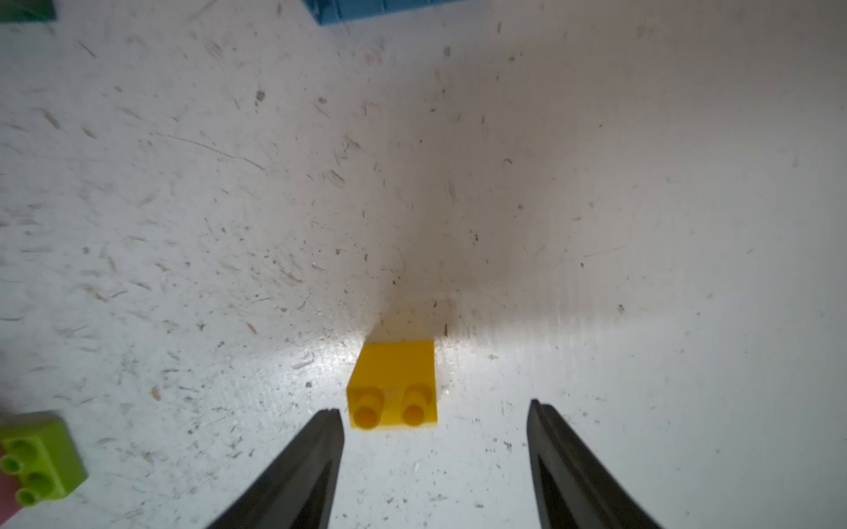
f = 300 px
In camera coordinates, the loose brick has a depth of 108 mm.
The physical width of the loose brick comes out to 32 mm.
